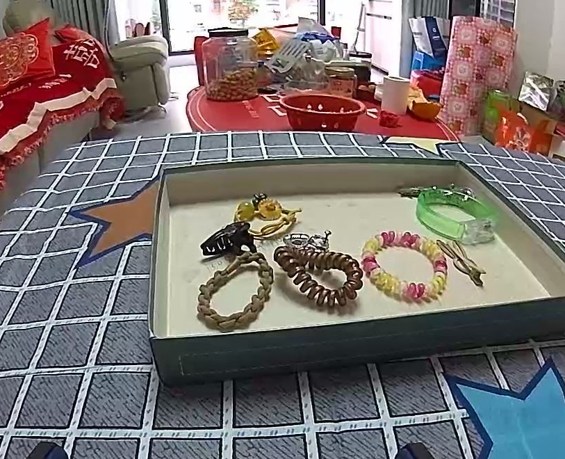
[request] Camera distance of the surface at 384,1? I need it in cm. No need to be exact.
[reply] 373 cm
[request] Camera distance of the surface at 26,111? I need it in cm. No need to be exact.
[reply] 131 cm
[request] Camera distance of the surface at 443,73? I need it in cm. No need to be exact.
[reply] 274 cm
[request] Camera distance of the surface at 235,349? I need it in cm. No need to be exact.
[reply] 20 cm
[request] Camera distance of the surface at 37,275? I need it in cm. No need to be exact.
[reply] 29 cm
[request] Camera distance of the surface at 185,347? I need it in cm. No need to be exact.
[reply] 19 cm
